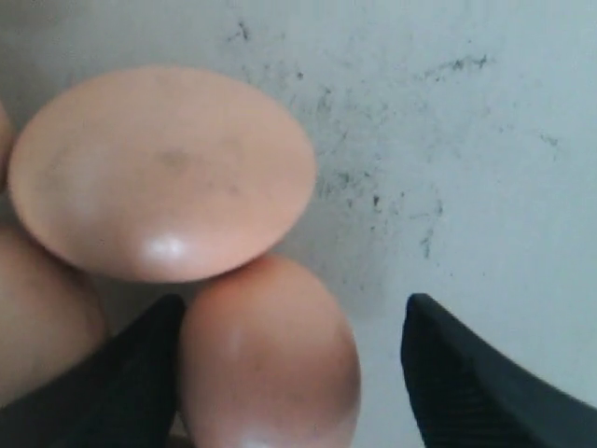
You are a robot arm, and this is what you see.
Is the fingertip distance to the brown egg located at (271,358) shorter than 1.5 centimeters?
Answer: no
